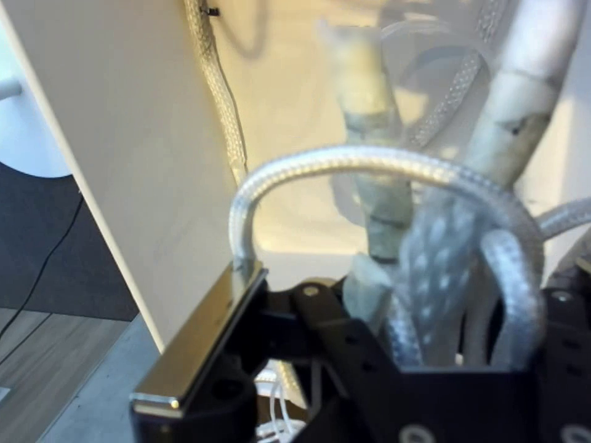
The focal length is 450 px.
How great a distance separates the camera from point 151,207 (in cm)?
32.2

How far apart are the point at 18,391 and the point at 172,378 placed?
1722mm

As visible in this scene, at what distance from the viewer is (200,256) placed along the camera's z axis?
0.376 metres

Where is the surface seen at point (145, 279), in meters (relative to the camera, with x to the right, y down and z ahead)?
(-0.104, 0.040, 0.317)

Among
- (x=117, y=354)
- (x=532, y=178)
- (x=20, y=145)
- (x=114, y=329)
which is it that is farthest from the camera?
(x=114, y=329)

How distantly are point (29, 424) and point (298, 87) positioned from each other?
1.472m

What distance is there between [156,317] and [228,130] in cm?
16.3

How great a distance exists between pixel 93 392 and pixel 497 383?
2.264ft

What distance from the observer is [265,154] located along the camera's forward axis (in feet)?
1.287

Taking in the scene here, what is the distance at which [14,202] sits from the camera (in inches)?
61.96

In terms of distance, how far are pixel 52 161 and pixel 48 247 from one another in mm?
369

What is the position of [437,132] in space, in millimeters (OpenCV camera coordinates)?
(105, -66, 331)

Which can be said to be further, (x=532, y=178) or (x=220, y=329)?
(x=532, y=178)

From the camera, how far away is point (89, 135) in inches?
10.67

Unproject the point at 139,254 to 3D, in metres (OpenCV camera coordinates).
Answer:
(-0.106, 0.022, 0.312)

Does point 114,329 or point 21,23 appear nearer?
point 21,23

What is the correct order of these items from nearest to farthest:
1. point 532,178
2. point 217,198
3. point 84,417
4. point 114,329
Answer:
point 532,178 < point 217,198 < point 84,417 < point 114,329

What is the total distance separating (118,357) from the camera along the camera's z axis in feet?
2.347

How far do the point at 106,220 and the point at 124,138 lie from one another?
0.055 m

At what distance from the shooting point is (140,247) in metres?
0.313

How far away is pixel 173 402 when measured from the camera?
85mm

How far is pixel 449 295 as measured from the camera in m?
0.125

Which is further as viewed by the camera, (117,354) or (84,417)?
(117,354)
